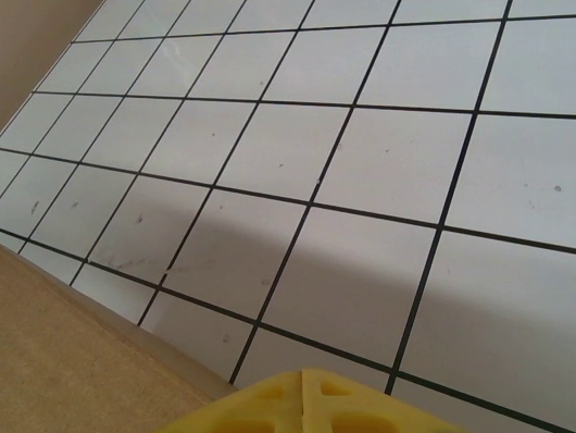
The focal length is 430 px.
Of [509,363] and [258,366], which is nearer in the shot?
[509,363]

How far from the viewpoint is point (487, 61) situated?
34.1 cm

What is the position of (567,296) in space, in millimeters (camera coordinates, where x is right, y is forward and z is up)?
(156, 234, -45)

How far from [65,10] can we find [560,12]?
0.713 m

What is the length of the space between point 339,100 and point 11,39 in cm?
55.8

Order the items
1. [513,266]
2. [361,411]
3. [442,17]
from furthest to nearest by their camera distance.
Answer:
1. [442,17]
2. [513,266]
3. [361,411]

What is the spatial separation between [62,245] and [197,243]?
0.532 feet

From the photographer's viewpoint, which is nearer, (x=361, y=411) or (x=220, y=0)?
(x=361, y=411)

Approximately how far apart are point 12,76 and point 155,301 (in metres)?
0.521

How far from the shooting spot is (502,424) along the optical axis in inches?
8.45

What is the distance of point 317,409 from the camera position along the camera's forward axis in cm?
7.0

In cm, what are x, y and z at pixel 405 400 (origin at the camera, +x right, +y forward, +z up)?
(6.7, 23.8, -10.5)

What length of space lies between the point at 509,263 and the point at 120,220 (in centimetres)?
33.3

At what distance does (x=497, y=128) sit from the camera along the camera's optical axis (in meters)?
0.307

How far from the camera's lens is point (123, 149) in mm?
468

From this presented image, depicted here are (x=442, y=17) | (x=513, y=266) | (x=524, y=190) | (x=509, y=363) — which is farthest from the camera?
(x=442, y=17)

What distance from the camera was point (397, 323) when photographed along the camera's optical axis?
26.2 centimetres

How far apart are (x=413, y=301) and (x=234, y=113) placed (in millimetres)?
259

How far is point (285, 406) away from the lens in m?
0.072

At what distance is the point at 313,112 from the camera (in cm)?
38.6

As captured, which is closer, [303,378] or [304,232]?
[303,378]

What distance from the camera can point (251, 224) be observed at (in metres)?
0.347

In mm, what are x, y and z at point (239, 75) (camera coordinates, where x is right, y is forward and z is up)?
(-51, 456, 147)
